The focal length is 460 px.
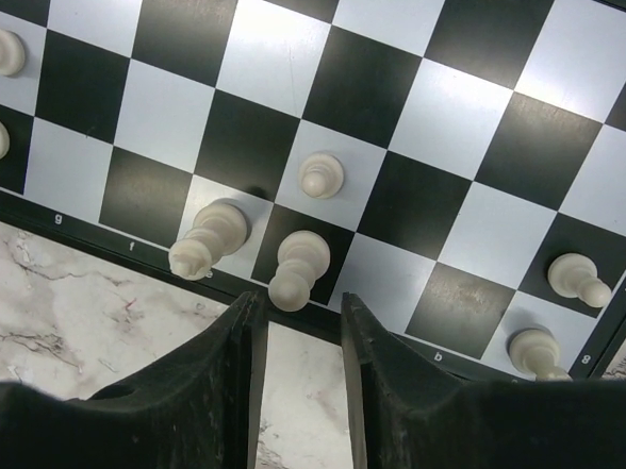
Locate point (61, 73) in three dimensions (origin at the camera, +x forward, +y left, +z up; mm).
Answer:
(166, 90, 57)

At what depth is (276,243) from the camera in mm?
174

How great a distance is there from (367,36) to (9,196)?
149mm

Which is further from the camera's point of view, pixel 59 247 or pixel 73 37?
pixel 59 247

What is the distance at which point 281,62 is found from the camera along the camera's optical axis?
0.156 metres

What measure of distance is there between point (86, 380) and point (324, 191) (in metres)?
0.155

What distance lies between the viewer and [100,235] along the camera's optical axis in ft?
0.596

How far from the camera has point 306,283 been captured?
0.483 feet

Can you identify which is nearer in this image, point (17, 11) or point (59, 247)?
point (17, 11)

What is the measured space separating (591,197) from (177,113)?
0.147 m

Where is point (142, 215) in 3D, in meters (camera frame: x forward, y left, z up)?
(0.177, 0.065, 0.007)

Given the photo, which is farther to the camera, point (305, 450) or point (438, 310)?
point (305, 450)

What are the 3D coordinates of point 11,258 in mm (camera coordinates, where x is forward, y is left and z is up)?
(209, 136, -11)

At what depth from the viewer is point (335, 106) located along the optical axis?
0.518ft

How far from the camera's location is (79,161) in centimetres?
17.4

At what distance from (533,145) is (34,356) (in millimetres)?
237

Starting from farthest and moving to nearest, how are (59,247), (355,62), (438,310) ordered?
(59,247) → (438,310) → (355,62)

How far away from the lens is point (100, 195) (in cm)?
17.7

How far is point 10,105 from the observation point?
0.563ft

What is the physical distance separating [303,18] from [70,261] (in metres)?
0.144

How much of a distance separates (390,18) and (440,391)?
0.122 metres

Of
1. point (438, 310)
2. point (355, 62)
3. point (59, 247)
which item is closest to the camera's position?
point (355, 62)

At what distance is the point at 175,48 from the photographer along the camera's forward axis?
6.25 inches
